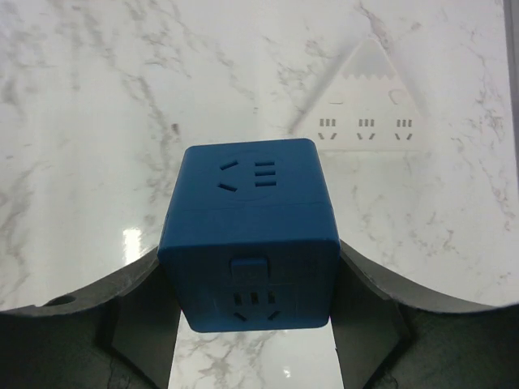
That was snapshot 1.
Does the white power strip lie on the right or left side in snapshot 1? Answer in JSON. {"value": "right"}
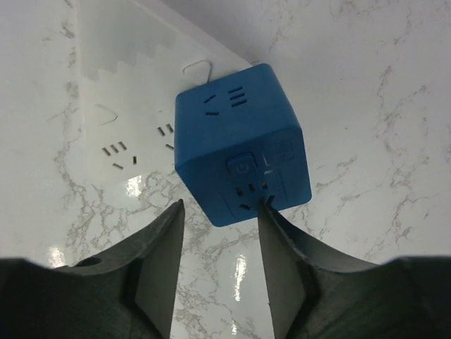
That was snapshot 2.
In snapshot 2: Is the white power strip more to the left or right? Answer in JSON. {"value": "left"}
